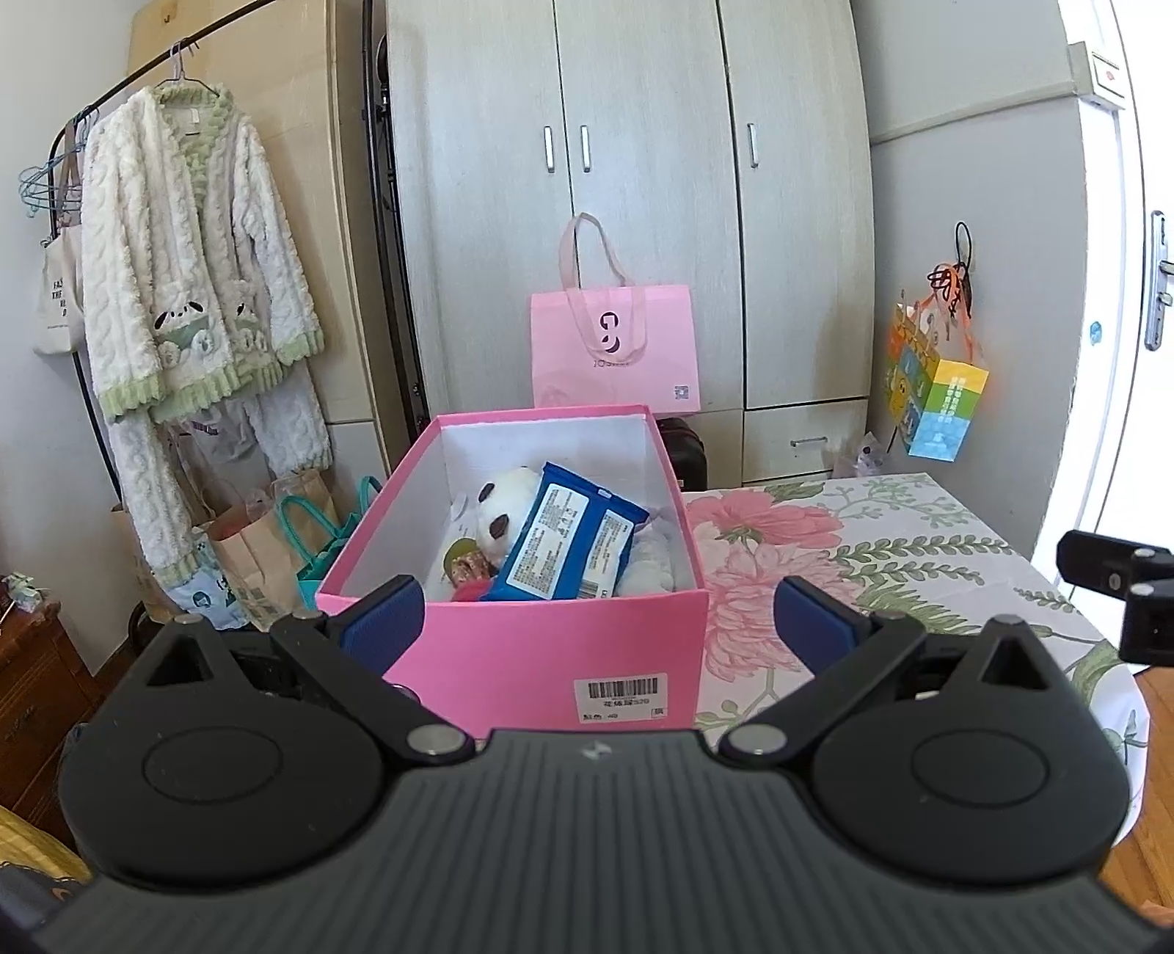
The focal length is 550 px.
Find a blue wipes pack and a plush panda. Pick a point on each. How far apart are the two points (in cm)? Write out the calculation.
Blue wipes pack: pixel (572, 551), depth ≈ 35.2 cm
Plush panda: pixel (507, 498), depth ≈ 38.1 cm
Gap across the image ≈ 5.7 cm
Depth gap = 38.1 - 35.2 = 2.9 cm
Straight-line distance = √(gap across the image² + depth gap²) = √(5.7² + 2.9²) = 6.4 cm
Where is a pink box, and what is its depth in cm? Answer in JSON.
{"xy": [486, 667], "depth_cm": 26.1}
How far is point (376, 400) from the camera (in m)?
1.25
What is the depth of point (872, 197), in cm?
104.0
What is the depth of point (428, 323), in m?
1.08
